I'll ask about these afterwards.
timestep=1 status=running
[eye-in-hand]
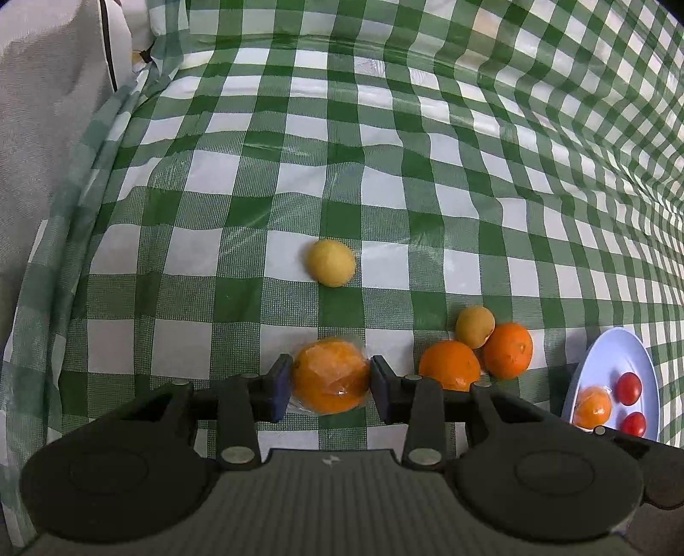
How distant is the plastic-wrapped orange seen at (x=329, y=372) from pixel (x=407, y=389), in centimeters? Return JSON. {"answer_cm": 4}
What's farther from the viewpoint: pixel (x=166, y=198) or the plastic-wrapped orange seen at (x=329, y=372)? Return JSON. {"answer": "pixel (x=166, y=198)"}
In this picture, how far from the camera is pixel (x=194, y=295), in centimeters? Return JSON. {"answer_cm": 17}
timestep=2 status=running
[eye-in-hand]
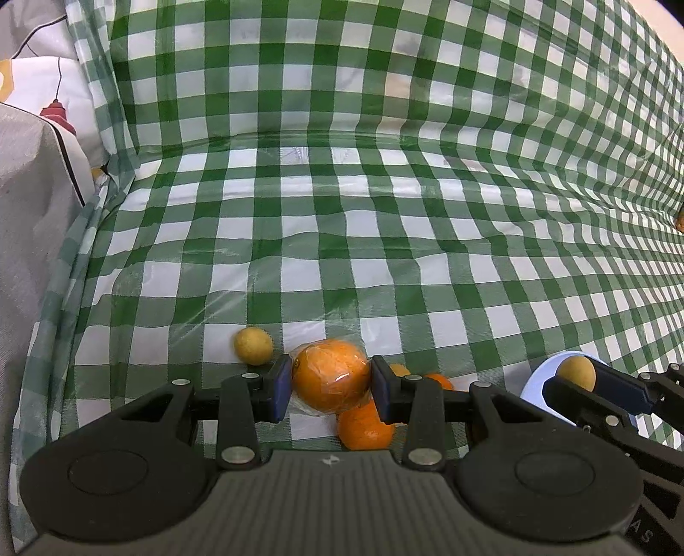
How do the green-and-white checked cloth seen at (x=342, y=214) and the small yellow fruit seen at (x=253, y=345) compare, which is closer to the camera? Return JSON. {"answer": "small yellow fruit"}
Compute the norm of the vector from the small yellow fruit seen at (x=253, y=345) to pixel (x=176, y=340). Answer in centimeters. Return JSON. {"answer_cm": 6}
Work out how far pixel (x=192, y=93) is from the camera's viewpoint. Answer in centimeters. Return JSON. {"answer_cm": 29}
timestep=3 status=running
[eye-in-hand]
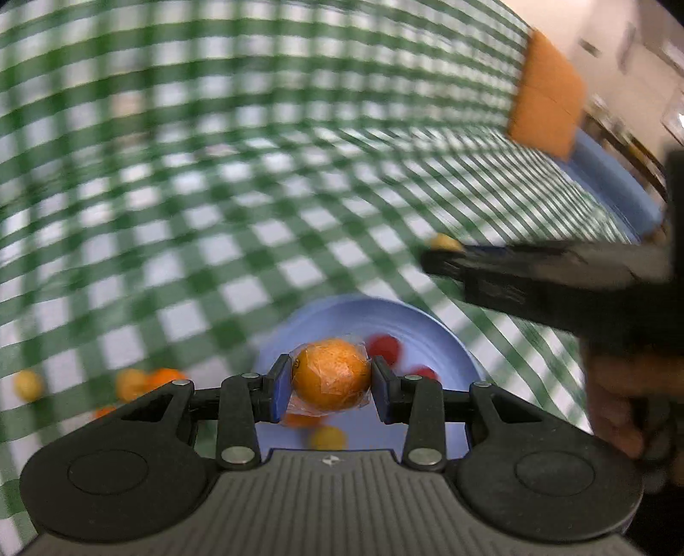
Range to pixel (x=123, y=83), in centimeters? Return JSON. {"answer_cm": 26}
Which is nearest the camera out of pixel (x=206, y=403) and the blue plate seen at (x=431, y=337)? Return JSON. {"answer": "pixel (x=206, y=403)"}
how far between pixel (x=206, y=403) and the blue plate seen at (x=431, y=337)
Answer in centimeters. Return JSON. {"answer_cm": 23}
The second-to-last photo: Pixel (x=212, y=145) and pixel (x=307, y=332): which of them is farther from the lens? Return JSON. {"answer": "pixel (x=212, y=145)"}
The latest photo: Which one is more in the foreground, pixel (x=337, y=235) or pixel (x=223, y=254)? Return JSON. {"answer": "pixel (x=223, y=254)"}
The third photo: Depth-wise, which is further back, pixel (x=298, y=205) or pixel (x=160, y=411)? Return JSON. {"answer": "pixel (x=298, y=205)"}
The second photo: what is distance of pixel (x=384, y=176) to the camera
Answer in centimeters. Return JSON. {"answer_cm": 35}
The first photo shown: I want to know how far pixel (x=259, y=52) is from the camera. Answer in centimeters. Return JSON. {"answer_cm": 26}
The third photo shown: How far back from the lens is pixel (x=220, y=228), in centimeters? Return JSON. {"answer_cm": 31}
